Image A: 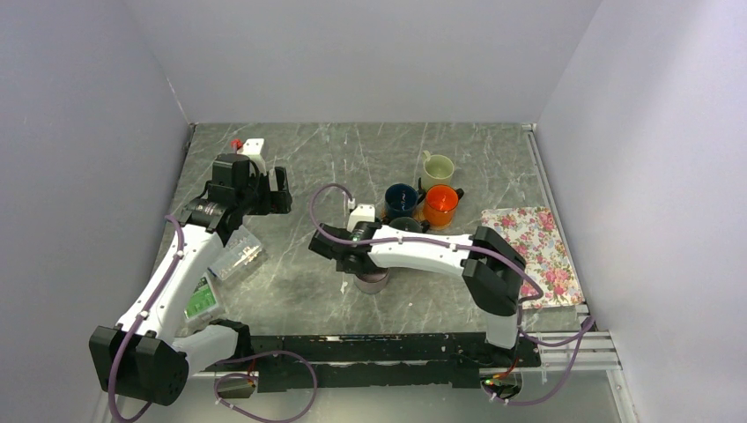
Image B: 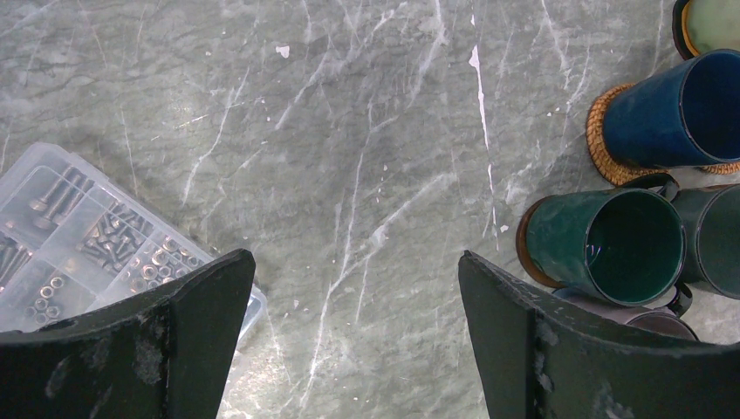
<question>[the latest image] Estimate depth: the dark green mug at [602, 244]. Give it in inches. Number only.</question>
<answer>14.2</answer>
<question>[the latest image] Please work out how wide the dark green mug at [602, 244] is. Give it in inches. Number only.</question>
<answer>3.2</answer>
